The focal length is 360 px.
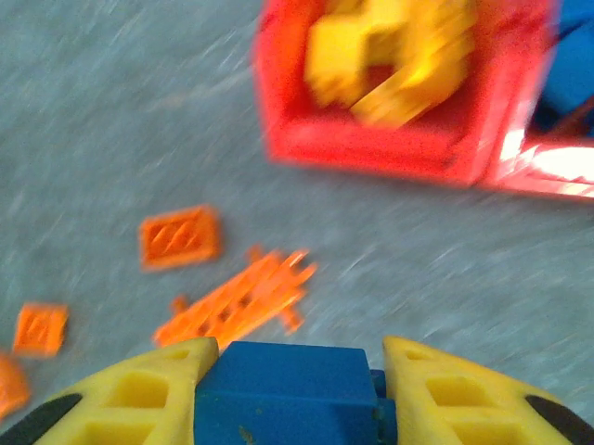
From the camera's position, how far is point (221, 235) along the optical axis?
254mm

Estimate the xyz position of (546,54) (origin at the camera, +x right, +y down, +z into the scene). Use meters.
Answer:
(0.101, -0.068, 0.148)

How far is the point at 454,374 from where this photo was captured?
0.231 ft

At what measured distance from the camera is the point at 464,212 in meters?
0.22

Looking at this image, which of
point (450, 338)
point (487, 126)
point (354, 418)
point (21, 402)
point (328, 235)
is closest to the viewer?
point (354, 418)

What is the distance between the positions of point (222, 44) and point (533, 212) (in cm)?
25.1

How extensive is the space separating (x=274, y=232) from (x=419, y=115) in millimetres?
120

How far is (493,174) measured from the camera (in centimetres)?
18.2

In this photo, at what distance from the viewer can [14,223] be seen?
0.994 feet

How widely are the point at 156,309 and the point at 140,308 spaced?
1.3cm

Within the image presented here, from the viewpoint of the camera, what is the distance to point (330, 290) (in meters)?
0.23

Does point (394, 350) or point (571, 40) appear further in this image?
point (571, 40)

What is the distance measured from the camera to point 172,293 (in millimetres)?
255

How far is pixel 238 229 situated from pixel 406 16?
0.17m

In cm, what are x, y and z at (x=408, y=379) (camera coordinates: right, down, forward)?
(2.1, 3.2, 7.1)

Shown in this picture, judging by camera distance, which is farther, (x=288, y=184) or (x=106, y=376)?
(x=288, y=184)

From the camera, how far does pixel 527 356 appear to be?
19.6 cm

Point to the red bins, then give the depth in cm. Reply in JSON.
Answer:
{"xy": [371, 153], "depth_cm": 20.2}

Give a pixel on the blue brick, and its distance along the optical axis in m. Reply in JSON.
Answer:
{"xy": [289, 390], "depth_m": 0.072}

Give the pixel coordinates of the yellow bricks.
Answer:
[399, 57]
